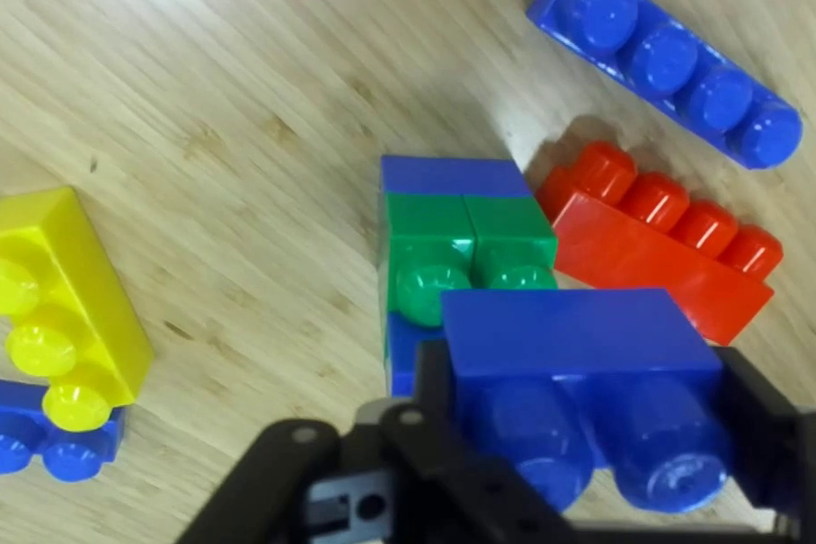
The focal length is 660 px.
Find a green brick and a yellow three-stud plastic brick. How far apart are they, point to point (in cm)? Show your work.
Green brick: at (514, 258), depth ~ 24.2 cm
Yellow three-stud plastic brick: at (39, 279), depth ~ 26.2 cm
Difference in the image plane ~ 18.7 cm
Depth difference = 26.2 - 24.2 = 2.0 cm
Distance = sqrt(difference in the image plane**2 + depth difference**2) = sqrt(18.7**2 + 2.0**2) = 18.8 cm
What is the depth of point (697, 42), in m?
0.270
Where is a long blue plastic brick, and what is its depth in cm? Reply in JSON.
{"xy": [586, 366], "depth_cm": 15.1}
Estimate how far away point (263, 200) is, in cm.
30.7
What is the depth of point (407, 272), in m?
0.234
